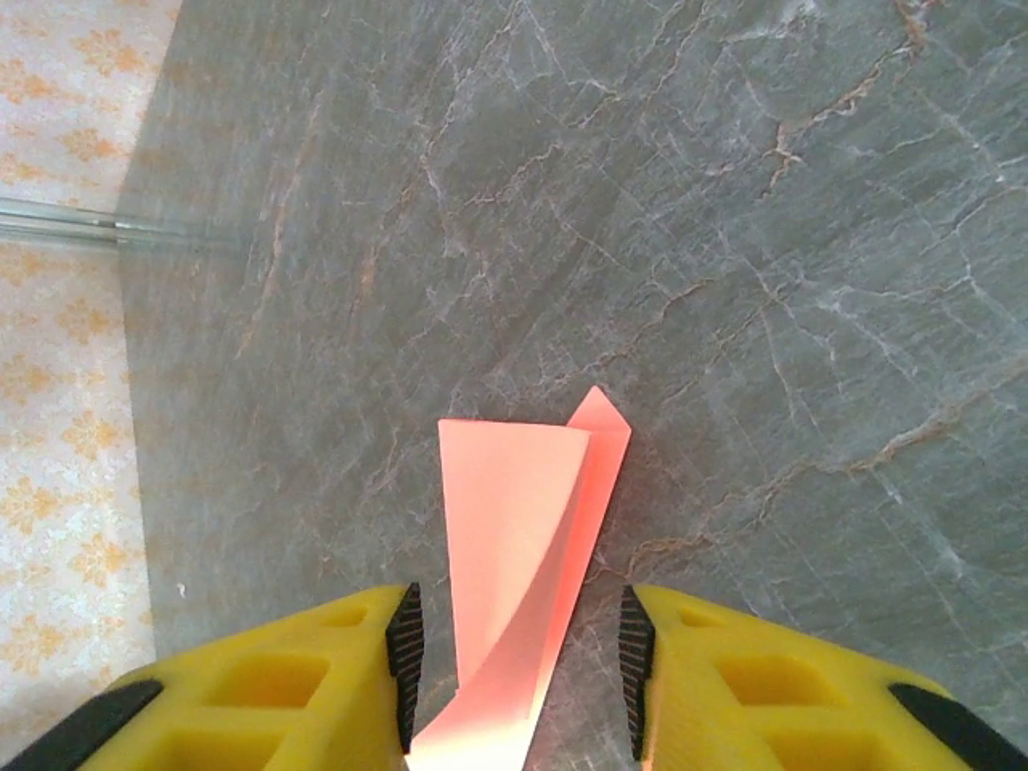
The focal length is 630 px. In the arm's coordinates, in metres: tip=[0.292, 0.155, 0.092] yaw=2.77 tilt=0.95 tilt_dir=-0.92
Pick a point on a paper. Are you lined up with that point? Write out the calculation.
Paper: at (522, 514)
Spot straight below the gripper: (782, 531)
Gap right in the image ≈ -0.086 m
Gap up in the image ≈ -0.010 m (measured parallel to the ground, though from here the point appears above the landing spot)
Image right, in the arm's axes = (cos(yaw), sin(yaw)) = (cos(2.77), sin(2.77)) = (-0.932, 0.363)
Image up, in the arm's axes = (-sin(yaw), cos(yaw)) = (-0.363, -0.932)
Move = gap right · image right + gap up · image up = -0.086 · (-0.932, 0.363) + (-0.010) · (-0.363, -0.932) = (0.084, -0.022) m
New position = tip + move = (0.292, 0.155) + (0.084, -0.022) = (0.376, 0.133) m
Distance to move = √(0.084² + (-0.022)²) = 0.087 m
Lined up (within 0.02 m)? 0.087 ≥ 0.02, so no
